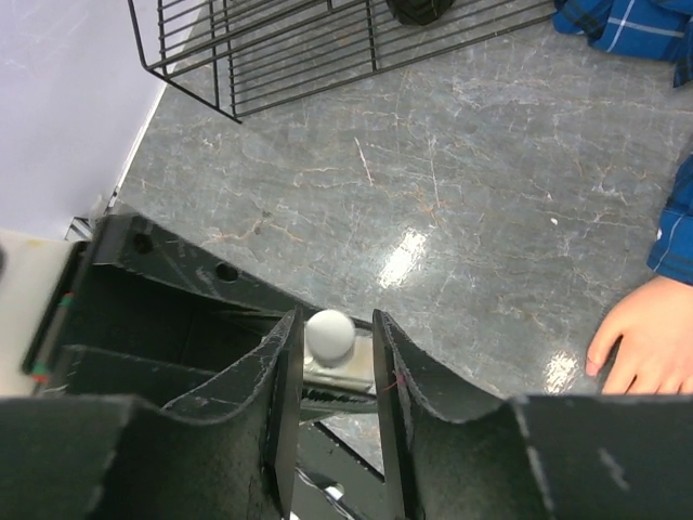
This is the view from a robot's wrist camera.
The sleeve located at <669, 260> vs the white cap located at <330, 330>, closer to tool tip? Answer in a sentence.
The white cap — that one's closer.
